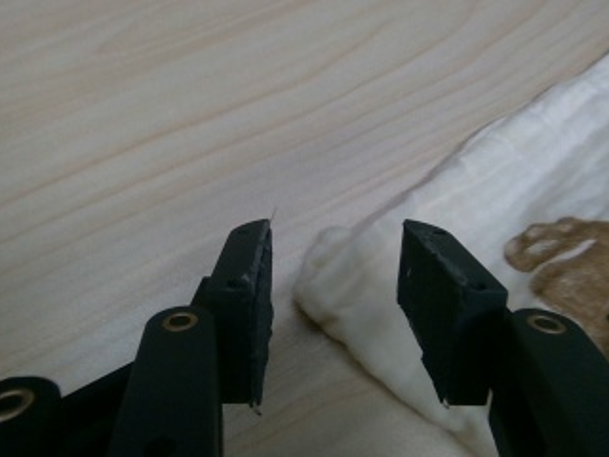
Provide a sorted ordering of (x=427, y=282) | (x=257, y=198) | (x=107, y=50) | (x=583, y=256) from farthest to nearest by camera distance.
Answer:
(x=107, y=50) > (x=257, y=198) > (x=583, y=256) > (x=427, y=282)

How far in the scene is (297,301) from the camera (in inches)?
4.94

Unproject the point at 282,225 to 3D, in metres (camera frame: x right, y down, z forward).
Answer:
(-0.007, -0.001, 0.136)

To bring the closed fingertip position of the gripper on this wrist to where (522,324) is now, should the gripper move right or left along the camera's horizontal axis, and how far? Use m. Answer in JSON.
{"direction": "right", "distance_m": 0.028}

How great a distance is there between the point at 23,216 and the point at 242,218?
72 millimetres

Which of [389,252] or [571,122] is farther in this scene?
[571,122]

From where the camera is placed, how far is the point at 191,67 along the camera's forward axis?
0.161m

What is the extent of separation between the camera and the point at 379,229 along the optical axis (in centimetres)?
13.6

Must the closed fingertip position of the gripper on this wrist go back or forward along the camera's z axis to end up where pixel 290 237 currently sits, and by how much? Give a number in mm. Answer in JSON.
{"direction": "forward", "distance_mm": 21}

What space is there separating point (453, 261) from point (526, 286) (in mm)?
52

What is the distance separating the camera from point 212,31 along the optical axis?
16.9 centimetres

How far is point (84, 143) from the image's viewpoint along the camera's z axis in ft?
0.480

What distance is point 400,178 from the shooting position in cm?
14.5

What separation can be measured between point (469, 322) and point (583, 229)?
0.241ft

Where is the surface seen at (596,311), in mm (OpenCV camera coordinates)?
(79, 22, 112)

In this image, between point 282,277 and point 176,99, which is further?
point 176,99

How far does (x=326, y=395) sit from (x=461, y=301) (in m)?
0.060

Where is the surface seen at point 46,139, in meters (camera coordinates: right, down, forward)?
(-0.093, -0.032, 0.146)

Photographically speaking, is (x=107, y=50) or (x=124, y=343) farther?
(x=107, y=50)

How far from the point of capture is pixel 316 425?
11.3cm

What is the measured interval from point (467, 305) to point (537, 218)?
0.285 feet

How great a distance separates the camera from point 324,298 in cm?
12.6

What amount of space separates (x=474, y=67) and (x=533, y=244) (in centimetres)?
8.0

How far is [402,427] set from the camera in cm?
11.4

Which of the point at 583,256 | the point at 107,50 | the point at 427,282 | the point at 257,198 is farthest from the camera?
the point at 107,50

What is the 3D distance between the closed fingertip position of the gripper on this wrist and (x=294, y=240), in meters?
0.024

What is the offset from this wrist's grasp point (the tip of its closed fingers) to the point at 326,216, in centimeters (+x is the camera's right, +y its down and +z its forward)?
(-0.1, -1.2, 2.4)
